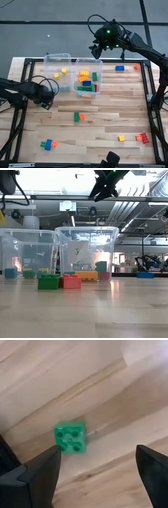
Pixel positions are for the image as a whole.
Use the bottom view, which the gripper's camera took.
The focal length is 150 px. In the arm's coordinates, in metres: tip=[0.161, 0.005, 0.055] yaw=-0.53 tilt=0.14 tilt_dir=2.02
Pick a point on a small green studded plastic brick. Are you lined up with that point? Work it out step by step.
Small green studded plastic brick: pixel (70, 436)
Spot straight below the gripper: (102, 426)
Error right in the image ≈ -0.033 m
Error up in the image ≈ -0.005 m
Image right, in the arm's axes = (cos(yaw), sin(yaw)) = (cos(-0.53), sin(-0.53)) = (0.863, -0.506)
Image up, in the arm's axes = (-sin(yaw), cos(yaw)) = (0.506, 0.863)
Move = error right × image right + error up × image up = -0.033 × (0.863, -0.506) + (-0.005) × (0.506, 0.863) = (-0.031, 0.012) m
Goal = tip + move = (0.161, 0.005) + (-0.031, 0.012) = (0.130, 0.017) m
Distance to move = √((-0.031)² + 0.012²) = 0.033 m
Lined up (within 0.02 m)? 0.033 ≥ 0.02, so no
